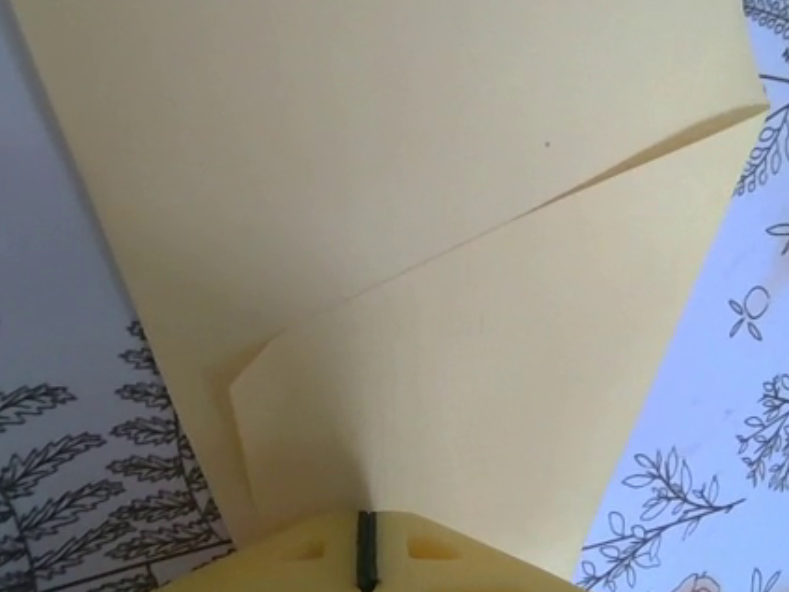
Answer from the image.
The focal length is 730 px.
what is distance of the folded paper seen at 383,112 to the camera
3.4 in.
Which way should you move, and how far in each direction, so you point directly at the folded paper seen at 383,112?
Right 0.1 in, up 2.1 in.
